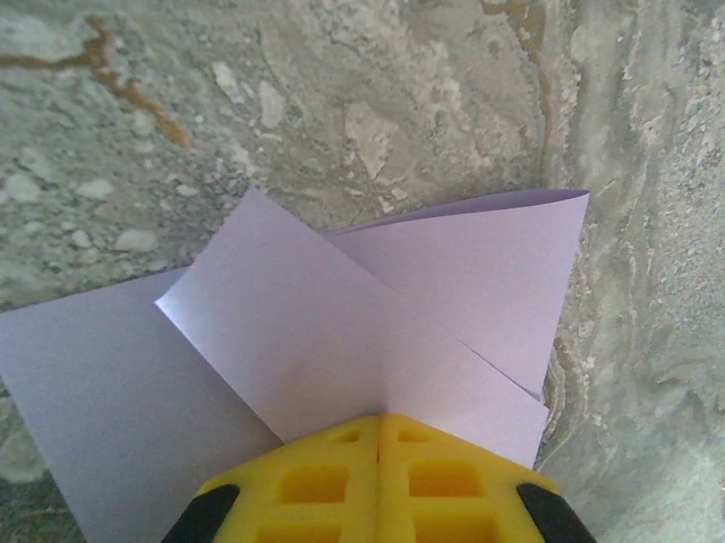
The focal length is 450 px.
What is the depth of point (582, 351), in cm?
12.6
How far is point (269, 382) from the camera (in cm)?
7.2
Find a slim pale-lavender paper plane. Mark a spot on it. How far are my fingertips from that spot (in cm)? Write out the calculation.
Where the fingertips would meet: pixel (374, 439), depth ≈ 9.3 cm
Slim pale-lavender paper plane: pixel (296, 330), depth ≈ 7.1 cm
Forward = object depth − fingertip depth = 7.1 − 9.3 = -2.2 cm
Right of the fingertips ≈ -1.3 cm
Down from the fingertips ≈ -2.6 cm
Distance = √(forward² + right² + down²) = √((-2.2)² + (-1.3)² + (-2.6)²) = 3.6 cm
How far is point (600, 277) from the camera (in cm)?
11.5
